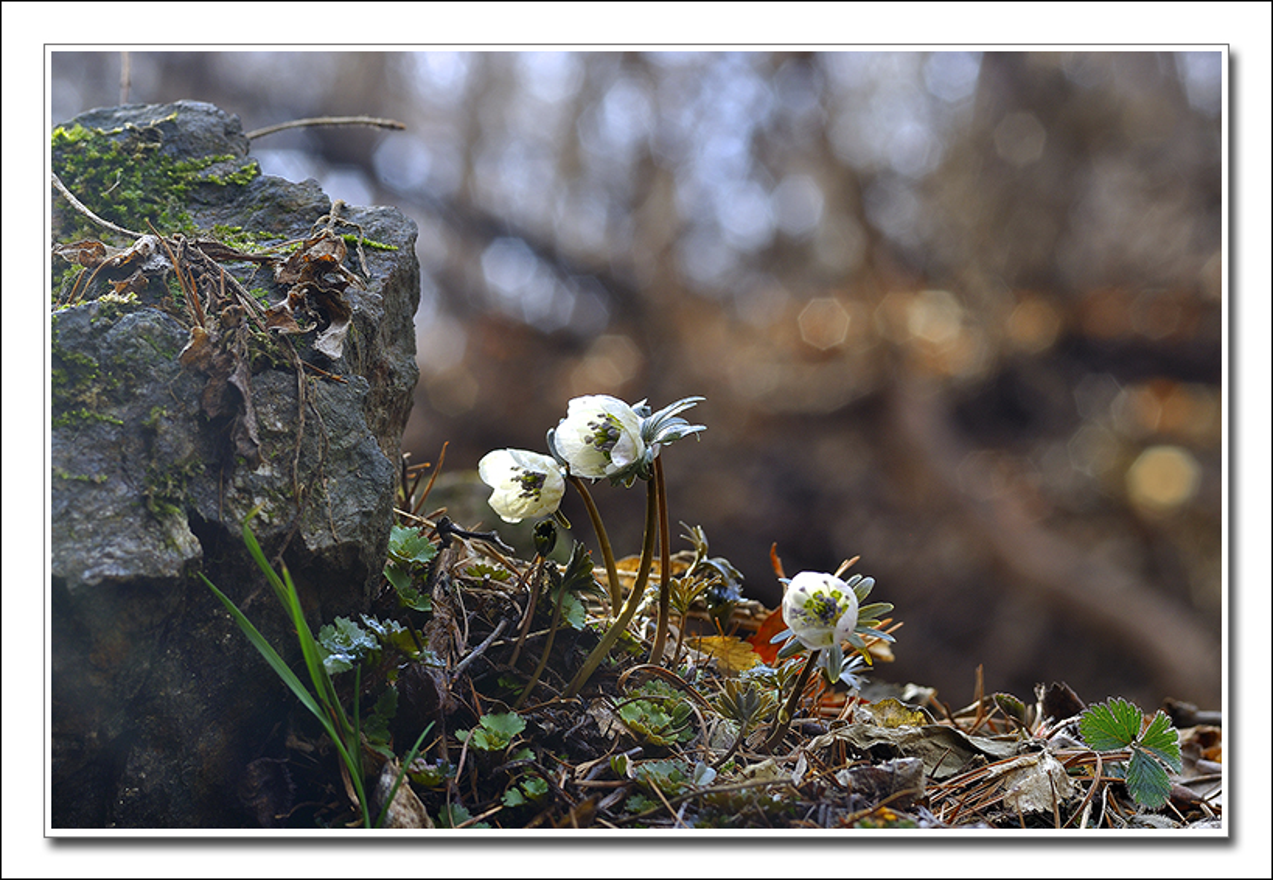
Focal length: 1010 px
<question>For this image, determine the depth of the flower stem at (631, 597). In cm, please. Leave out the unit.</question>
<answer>21</answer>
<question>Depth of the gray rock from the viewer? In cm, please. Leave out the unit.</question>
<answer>19</answer>
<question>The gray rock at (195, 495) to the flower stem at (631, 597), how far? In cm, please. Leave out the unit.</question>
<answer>9</answer>
